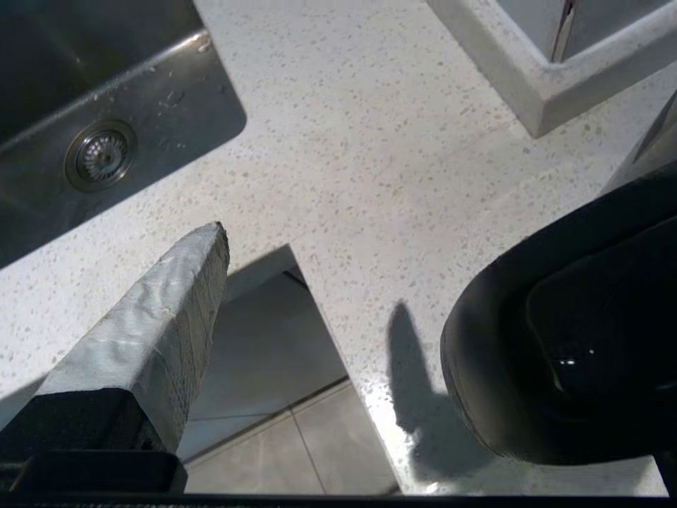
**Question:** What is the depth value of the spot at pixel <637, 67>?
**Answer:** 27.3 centimeters

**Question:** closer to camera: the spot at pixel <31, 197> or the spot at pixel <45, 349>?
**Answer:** The spot at pixel <45, 349>

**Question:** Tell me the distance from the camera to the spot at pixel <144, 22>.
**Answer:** 65.8 centimeters

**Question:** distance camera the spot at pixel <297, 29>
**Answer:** 37.4 centimeters

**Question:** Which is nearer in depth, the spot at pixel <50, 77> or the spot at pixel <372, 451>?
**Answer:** The spot at pixel <50, 77>

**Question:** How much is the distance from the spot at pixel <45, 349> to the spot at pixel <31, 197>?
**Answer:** 45.2 centimeters

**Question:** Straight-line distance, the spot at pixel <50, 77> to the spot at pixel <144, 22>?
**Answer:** 15.6 centimeters

